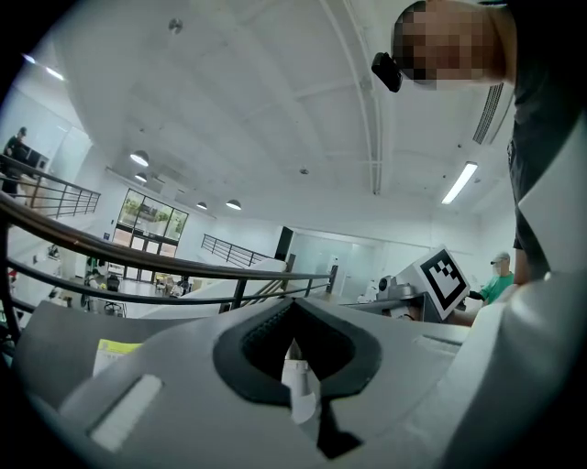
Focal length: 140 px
depth at pixel (241,256): 5.5 meters.
deeper object, pixel (288,159) vs pixel (285,245): Pixel (285,245).
pixel (313,170) → pixel (241,256) length: 4.2 meters.
pixel (370,264) distance to camera: 4.8 meters.
range to pixel (307,267): 5.9 meters.
farther from camera (pixel (313,170) vs pixel (238,191)): Pixel (238,191).
